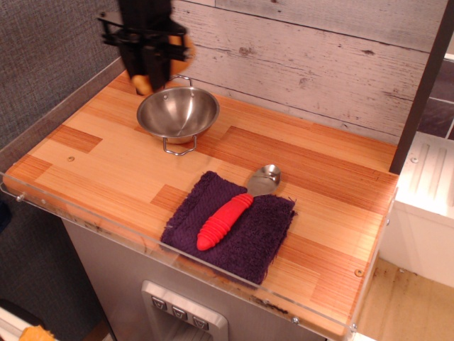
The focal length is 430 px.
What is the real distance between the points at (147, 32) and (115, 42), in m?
0.06
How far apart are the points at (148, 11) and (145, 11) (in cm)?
0.5
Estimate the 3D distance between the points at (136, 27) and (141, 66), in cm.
5.3
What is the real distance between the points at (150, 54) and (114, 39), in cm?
5.2
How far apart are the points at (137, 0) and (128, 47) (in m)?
0.05
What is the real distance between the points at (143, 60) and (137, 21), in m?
0.06
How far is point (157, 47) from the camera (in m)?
0.40
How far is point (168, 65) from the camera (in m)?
0.44
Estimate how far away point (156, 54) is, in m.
0.41
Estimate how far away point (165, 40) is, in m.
0.41
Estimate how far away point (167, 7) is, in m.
0.41
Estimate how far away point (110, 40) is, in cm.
43.6
